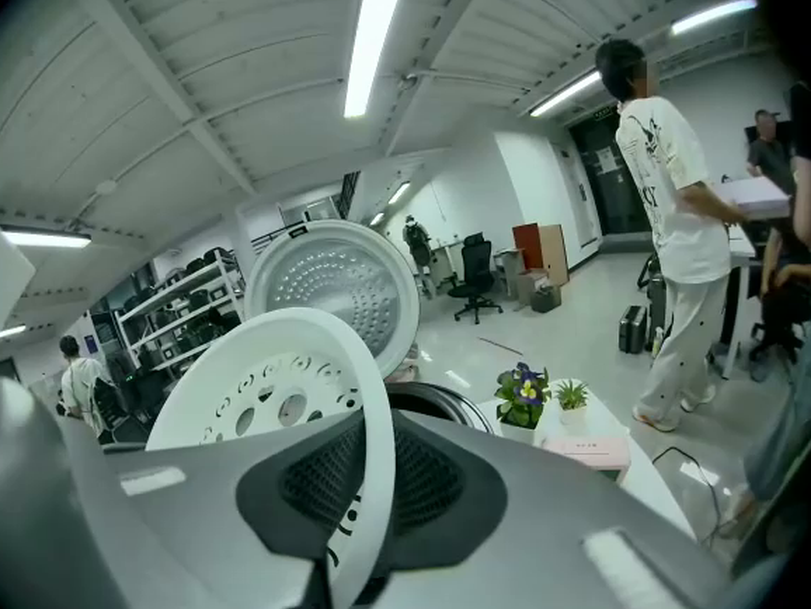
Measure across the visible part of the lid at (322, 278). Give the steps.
True size ≈ 25.8 cm
Edge pixels: (262, 253), (418, 320)
Size in the image = √((418 − 262)² + (320 − 253)²) = 170 px
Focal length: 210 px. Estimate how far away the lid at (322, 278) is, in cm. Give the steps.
Distance from the camera = focal length × true size ÷ size in the image = 210 × 25.8 ÷ 170 = 31.9 cm
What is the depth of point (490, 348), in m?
1.950
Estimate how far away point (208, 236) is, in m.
3.522
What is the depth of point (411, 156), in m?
3.029
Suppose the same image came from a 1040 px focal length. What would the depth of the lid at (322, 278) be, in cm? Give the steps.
Distance from the camera = focal length × true size ÷ size in the image = 1040 × 25.8 ÷ 170 = 157.8 cm
